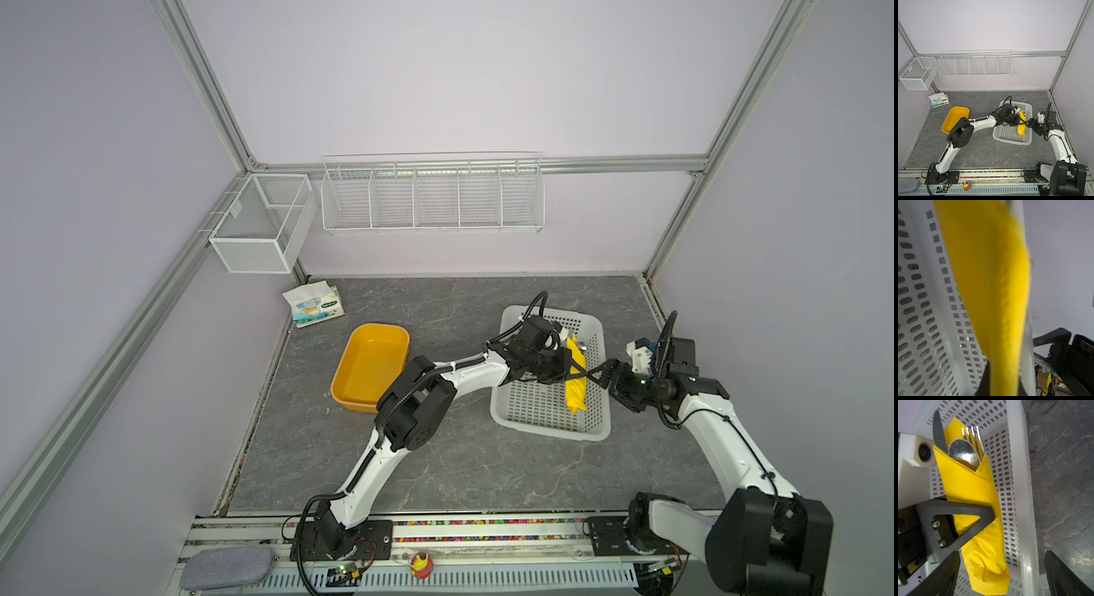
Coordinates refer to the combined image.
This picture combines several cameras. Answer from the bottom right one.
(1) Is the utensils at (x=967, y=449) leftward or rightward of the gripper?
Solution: Left, I think.
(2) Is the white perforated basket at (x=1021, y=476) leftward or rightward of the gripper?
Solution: Right, I think.
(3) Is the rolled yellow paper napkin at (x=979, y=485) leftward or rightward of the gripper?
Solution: Left, I think.
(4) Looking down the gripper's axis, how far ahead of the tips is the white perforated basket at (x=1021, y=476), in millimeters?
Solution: 27 mm in the pointing direction.
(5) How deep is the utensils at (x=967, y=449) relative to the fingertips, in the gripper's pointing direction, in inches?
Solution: Approximately 2.4 in.
